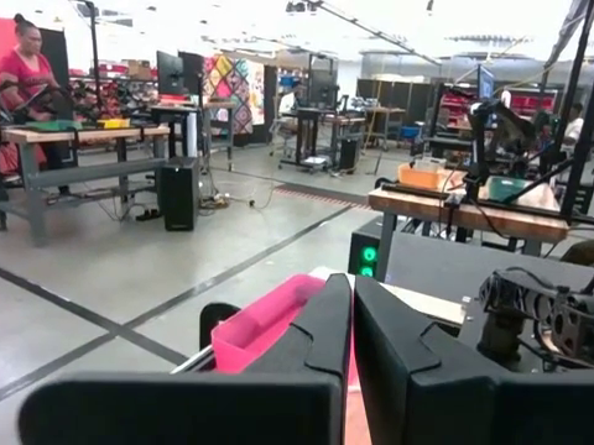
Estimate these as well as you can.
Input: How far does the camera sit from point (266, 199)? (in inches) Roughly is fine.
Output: 183 inches, roughly.
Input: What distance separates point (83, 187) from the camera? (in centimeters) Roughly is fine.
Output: About 398 centimeters.
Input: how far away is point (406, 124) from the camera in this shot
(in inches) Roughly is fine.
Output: Its depth is about 228 inches.
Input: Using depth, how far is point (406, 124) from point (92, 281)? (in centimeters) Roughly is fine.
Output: Estimated: 466 centimeters.
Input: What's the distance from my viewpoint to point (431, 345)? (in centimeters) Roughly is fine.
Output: Roughly 6 centimeters from the viewpoint.
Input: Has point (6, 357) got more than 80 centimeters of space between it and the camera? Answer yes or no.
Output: yes
